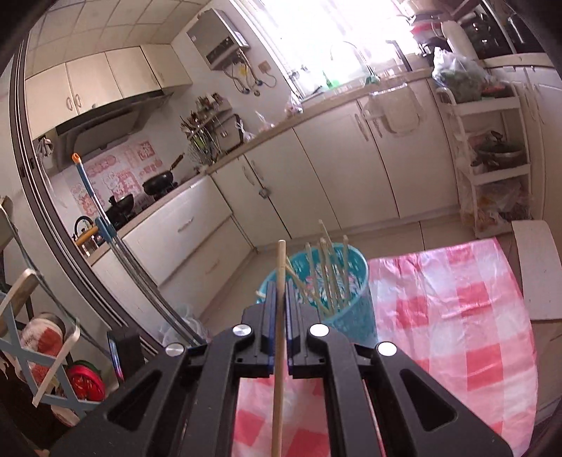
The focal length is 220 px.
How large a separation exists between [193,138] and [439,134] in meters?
1.92

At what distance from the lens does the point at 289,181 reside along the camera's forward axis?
1.24m

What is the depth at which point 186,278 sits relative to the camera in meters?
1.20

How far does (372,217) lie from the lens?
1.16 meters

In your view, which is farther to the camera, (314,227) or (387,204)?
(314,227)

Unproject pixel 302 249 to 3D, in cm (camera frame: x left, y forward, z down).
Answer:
(-14.9, 146.7, 9.3)

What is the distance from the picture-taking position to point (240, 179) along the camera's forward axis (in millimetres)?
1366

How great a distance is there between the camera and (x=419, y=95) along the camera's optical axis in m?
0.66

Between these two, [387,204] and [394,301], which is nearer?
[394,301]

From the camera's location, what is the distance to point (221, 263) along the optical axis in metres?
1.45

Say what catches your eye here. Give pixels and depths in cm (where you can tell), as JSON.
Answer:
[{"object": "single wooden chopstick", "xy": [279, 348]}, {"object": "white shelf rack", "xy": [492, 169]}, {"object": "basket", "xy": [355, 302], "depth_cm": 17.9}]

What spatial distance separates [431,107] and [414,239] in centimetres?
67.5

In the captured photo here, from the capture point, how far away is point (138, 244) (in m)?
0.96

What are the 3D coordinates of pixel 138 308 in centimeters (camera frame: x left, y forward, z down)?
(76.6, 93.4, 39.6)

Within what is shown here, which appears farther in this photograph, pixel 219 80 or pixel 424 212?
pixel 219 80

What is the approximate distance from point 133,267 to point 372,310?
642mm

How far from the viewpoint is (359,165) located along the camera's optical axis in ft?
3.31

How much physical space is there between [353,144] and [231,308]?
1.18m
